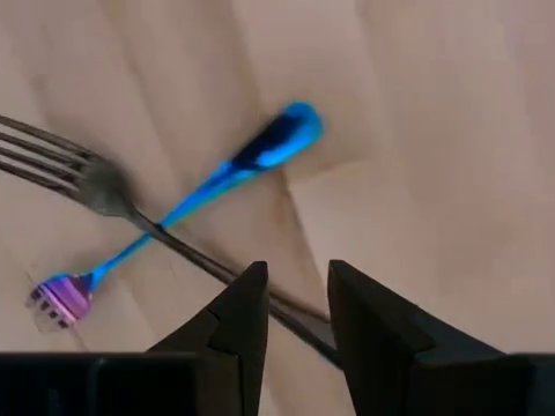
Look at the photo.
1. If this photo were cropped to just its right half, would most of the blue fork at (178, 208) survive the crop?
no
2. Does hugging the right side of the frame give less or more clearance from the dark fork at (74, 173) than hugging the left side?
more
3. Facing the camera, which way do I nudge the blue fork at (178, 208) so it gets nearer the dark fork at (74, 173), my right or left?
right
